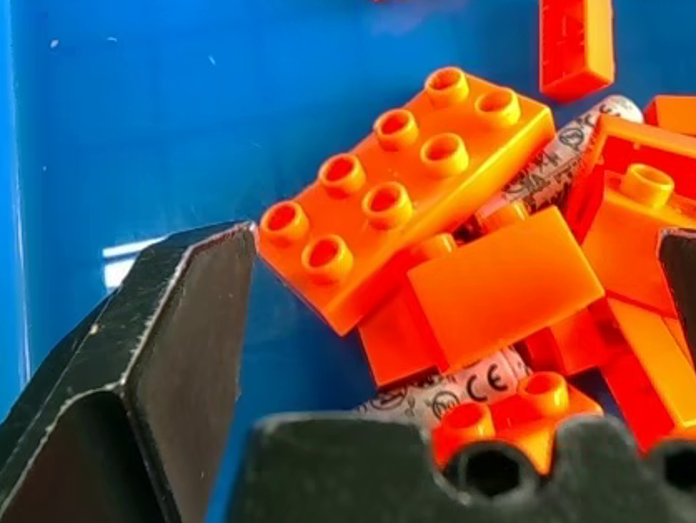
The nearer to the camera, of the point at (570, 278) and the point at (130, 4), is the point at (570, 278).
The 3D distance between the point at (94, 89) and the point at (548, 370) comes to 128 millimeters.
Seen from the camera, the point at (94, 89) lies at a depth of 168 millimeters.
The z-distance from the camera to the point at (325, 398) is 149 millimeters.
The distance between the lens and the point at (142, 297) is 73 millimeters.
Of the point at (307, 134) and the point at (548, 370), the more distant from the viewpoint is the point at (307, 134).
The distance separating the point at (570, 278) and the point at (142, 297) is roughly 79 millimeters.
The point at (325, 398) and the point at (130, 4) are 114 millimeters apart.
